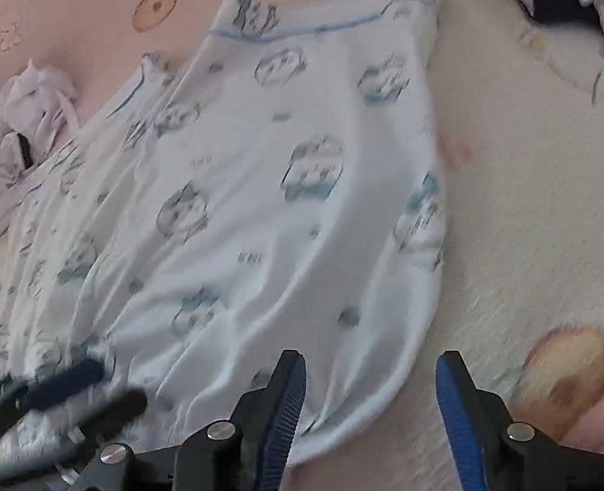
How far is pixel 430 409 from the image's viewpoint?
173 mm

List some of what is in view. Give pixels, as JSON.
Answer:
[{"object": "crumpled pale lilac garment", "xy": [16, 142]}]

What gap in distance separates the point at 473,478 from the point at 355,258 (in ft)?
0.511

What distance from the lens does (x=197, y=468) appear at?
7.1 cm

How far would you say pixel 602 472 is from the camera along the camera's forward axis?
0.176 ft

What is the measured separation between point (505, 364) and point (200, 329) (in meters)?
0.188

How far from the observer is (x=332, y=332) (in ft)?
0.679

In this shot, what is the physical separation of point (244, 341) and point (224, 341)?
0.058 feet

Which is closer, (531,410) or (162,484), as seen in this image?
(162,484)

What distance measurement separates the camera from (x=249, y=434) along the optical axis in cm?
8.7

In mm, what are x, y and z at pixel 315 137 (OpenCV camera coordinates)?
(8, -78, 265)

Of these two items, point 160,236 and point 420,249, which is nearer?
point 420,249

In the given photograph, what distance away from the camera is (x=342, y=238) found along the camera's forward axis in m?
0.223

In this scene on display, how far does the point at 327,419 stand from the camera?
187mm

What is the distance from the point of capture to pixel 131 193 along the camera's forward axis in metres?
0.339

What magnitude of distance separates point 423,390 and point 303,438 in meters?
0.071

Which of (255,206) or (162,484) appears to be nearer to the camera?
(162,484)

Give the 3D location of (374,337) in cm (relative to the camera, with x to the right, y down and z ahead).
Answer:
(3.9, 4.9, 19.5)
